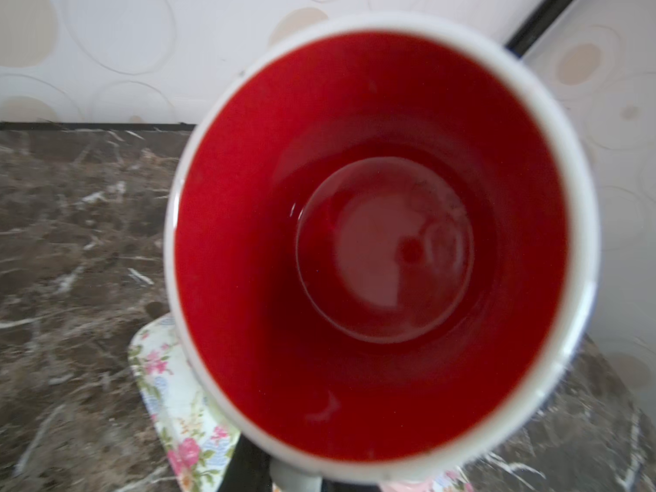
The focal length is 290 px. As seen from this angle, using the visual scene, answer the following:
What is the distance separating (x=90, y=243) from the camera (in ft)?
0.859

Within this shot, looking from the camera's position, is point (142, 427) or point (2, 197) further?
point (2, 197)

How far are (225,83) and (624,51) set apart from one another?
0.612 meters

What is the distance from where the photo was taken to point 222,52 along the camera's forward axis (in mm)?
363

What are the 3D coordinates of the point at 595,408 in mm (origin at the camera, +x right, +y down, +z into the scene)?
(369, 212, 455)

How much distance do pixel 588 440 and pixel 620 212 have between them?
34.2 centimetres

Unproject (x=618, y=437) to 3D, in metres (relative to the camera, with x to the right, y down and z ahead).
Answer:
(0.392, 0.244, 0.448)

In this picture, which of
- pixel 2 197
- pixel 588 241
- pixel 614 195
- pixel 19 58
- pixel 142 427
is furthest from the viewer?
pixel 614 195

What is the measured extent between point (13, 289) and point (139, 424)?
0.153 metres

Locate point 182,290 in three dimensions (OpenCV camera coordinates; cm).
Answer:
(-3.2, 0.9, 6.0)

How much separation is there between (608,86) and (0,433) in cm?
84.1

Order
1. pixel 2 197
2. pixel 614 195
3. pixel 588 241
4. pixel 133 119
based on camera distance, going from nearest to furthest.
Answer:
pixel 588 241 < pixel 2 197 < pixel 133 119 < pixel 614 195

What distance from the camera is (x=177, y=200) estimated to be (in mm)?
60

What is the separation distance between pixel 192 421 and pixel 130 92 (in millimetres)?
367

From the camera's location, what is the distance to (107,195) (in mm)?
290

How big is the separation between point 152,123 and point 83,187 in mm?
145

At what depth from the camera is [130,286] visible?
0.854ft

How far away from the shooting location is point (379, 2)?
1.344ft

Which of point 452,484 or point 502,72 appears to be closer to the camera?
point 502,72

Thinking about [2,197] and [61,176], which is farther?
[61,176]

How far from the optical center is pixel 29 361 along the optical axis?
20.4 cm

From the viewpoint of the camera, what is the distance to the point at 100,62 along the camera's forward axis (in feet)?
0.995

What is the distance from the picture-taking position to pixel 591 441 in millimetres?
422
